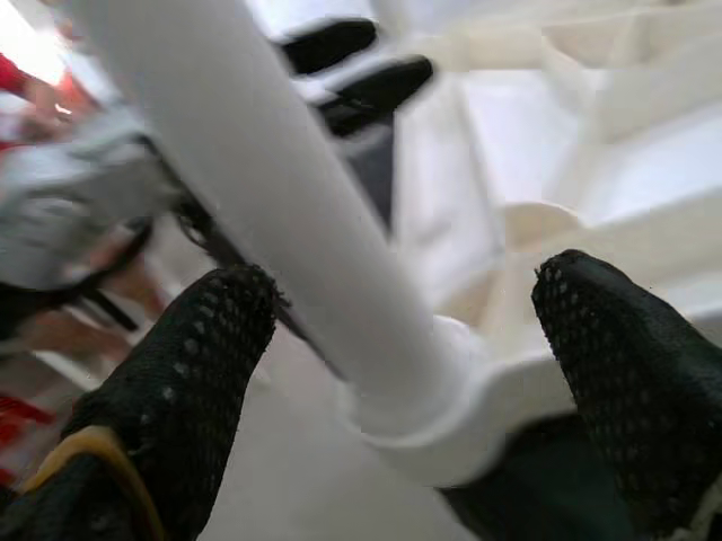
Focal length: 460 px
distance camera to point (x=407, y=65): 8.4 inches.
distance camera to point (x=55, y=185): 7.6 inches.
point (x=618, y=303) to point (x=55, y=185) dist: 8.5 inches.
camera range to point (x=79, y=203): 7.9 inches.
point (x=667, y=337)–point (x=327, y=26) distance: 9.3 inches.
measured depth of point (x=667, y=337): 2.5 inches.
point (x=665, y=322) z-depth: 2.6 inches.
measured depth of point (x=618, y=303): 2.8 inches.
